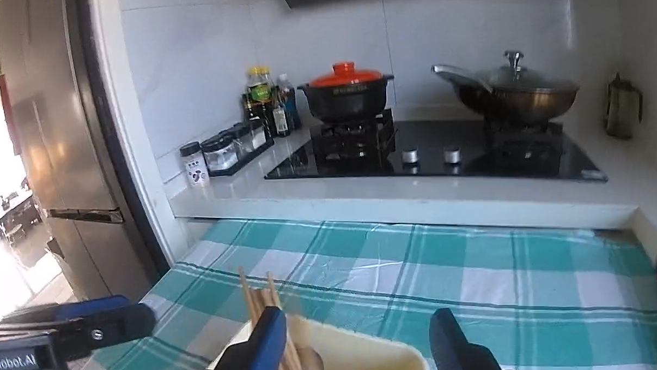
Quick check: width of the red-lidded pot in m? 0.209
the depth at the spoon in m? 0.274
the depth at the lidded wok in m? 0.587
